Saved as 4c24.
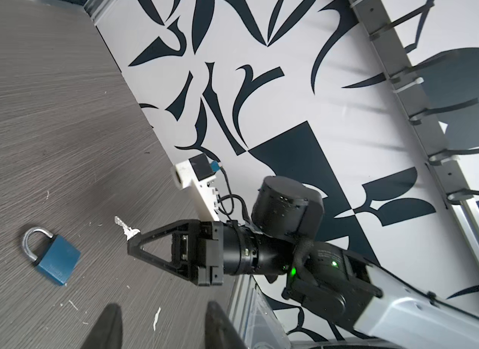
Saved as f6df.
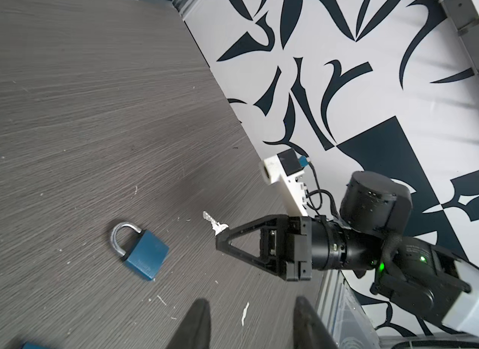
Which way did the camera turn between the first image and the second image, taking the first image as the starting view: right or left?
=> left
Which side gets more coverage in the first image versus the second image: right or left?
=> right
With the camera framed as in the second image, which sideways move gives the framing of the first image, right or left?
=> right
